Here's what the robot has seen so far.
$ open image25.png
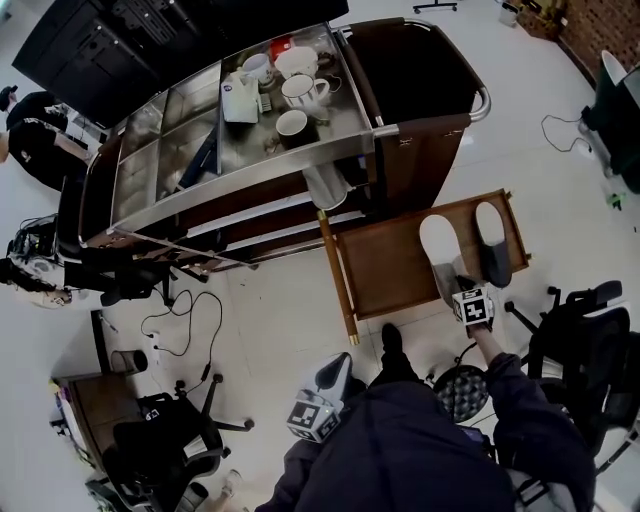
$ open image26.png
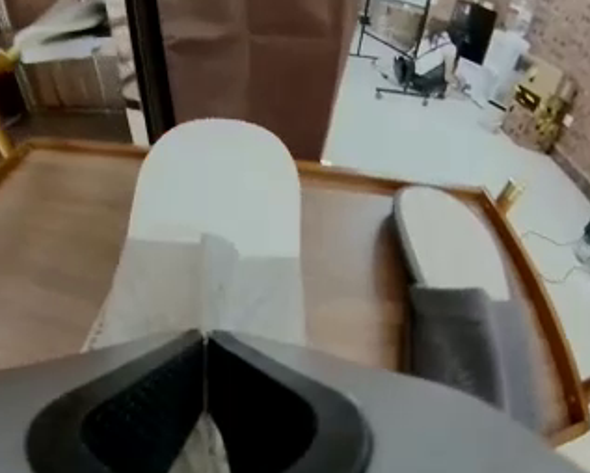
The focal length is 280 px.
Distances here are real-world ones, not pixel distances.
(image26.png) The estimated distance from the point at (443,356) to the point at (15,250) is 0.381m.
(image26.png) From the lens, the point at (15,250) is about 0.192m away.
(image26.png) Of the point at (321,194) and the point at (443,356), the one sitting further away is the point at (321,194).
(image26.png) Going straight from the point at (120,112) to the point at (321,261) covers 0.816m.
